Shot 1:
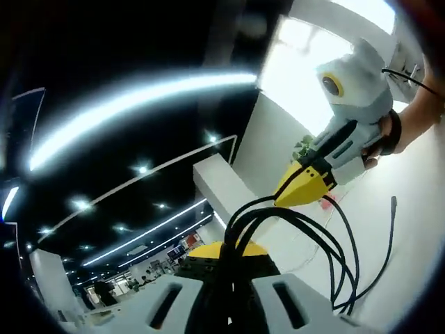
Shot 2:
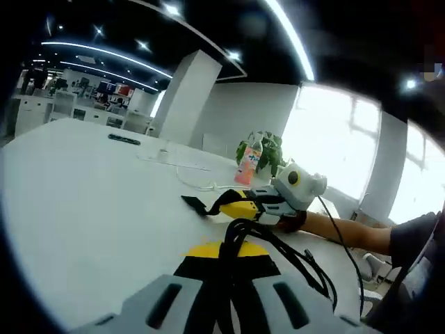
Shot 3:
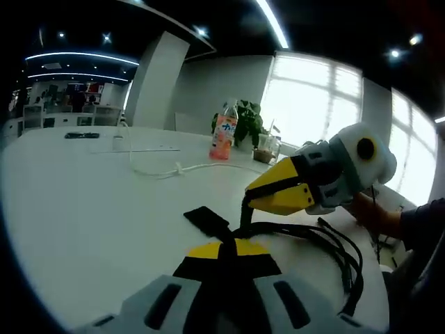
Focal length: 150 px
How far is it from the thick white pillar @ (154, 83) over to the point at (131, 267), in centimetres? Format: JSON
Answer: {"value_cm": 280}
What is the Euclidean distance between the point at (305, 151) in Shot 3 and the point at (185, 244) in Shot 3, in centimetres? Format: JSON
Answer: {"value_cm": 15}
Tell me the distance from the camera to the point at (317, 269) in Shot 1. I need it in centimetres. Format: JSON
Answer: {"value_cm": 18}
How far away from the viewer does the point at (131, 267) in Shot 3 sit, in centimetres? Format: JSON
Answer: {"value_cm": 7}
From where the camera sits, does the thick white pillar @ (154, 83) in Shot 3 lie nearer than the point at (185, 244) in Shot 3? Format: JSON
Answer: {"value": false}
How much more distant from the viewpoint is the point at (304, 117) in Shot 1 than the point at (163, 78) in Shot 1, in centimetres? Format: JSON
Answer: {"value_cm": 47}
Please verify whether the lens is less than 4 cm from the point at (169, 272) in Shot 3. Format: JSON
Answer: {"value": false}
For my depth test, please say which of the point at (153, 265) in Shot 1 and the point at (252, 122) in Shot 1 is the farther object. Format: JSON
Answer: {"value": "point at (153, 265) in Shot 1"}
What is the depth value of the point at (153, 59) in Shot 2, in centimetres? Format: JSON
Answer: {"value_cm": 295}
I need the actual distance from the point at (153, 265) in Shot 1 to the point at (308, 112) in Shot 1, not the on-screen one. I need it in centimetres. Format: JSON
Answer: {"value_cm": 624}
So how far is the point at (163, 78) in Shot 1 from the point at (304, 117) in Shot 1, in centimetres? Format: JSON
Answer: {"value_cm": 231}
